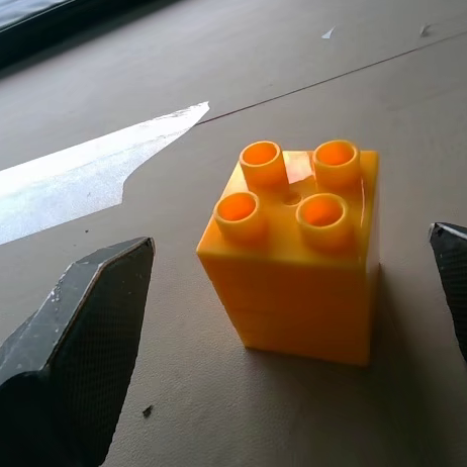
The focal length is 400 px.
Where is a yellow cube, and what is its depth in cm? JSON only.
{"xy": [291, 247], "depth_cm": 8.1}
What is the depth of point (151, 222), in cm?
16.2
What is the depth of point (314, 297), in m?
0.088
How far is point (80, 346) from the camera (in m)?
0.063
